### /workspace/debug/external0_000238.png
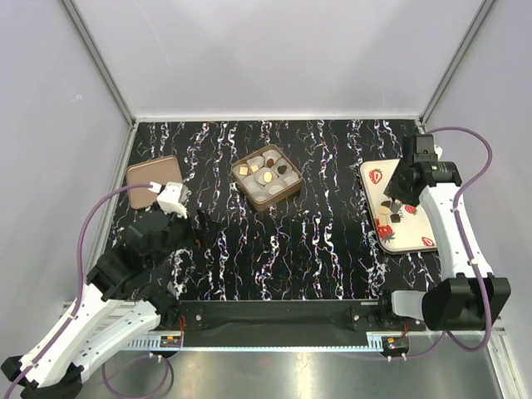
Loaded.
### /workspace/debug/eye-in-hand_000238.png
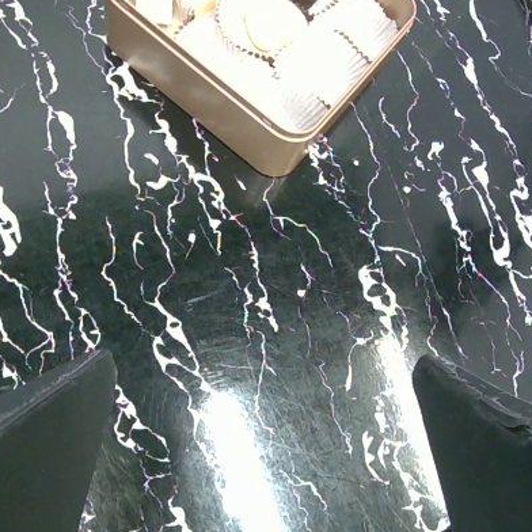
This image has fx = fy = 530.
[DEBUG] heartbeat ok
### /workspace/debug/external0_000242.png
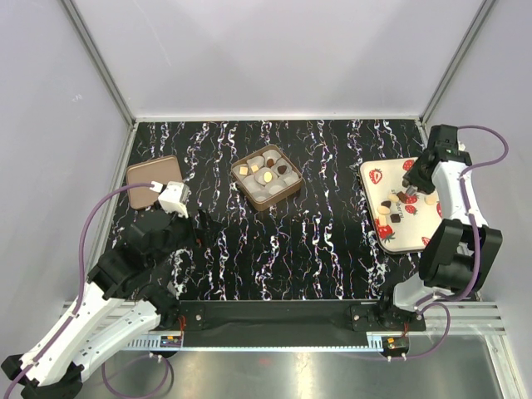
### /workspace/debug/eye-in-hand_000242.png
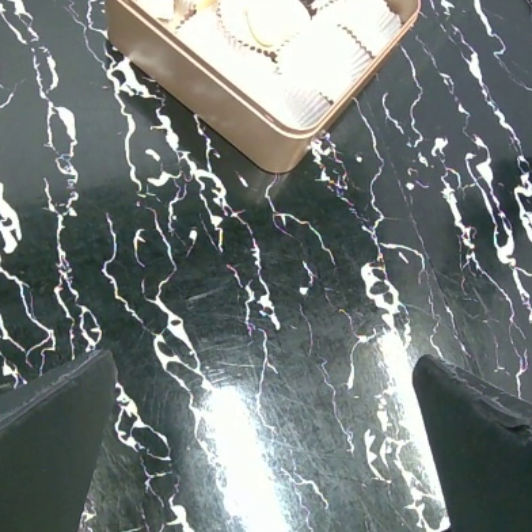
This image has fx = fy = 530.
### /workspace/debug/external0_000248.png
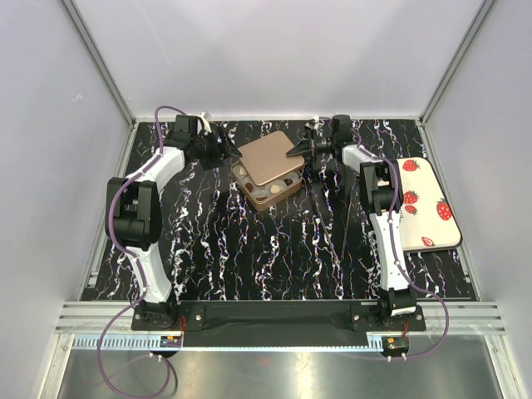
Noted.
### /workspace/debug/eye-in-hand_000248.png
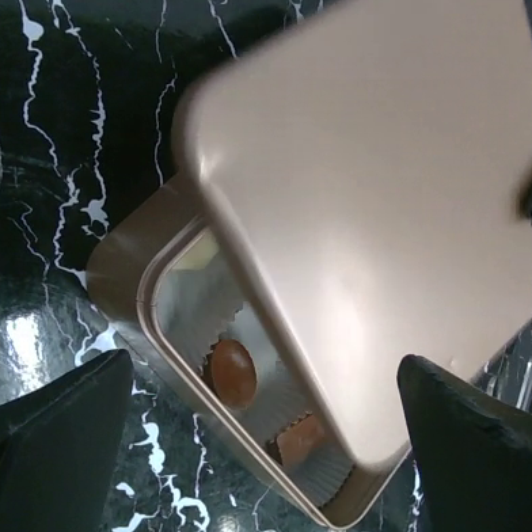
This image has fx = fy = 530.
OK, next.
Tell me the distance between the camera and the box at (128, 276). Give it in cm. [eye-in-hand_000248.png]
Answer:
about 19.0 cm
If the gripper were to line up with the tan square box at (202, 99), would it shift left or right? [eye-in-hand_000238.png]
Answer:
left
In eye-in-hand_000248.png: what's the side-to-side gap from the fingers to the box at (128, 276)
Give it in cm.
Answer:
left by 5.0 cm
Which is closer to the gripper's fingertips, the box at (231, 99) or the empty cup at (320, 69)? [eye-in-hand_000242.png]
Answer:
the box
